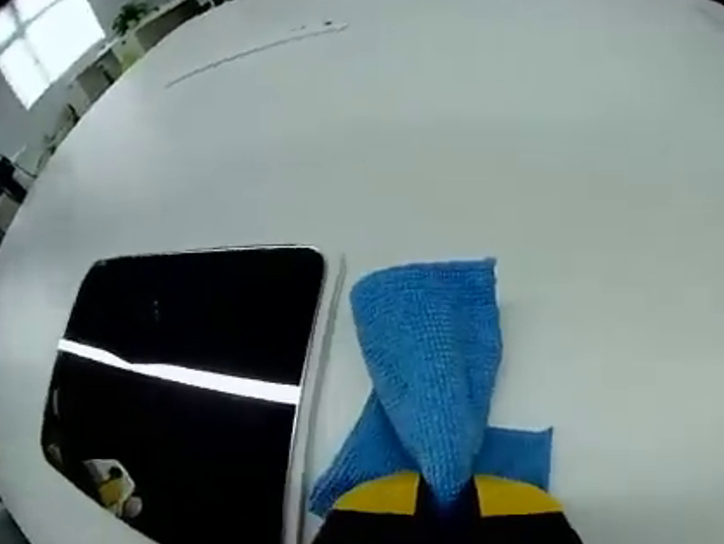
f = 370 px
Input: Tell me the distance from the camera to the blue cloth located at <433, 359>. Give it in centimetres. No need to be exact. Answer in JSON.
Output: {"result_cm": 11}
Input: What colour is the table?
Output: The table is white.
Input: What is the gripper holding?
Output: A blue cloth.
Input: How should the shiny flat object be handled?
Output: Hold it gently by its edges to avoid scratching or smudging the glossy black surface.
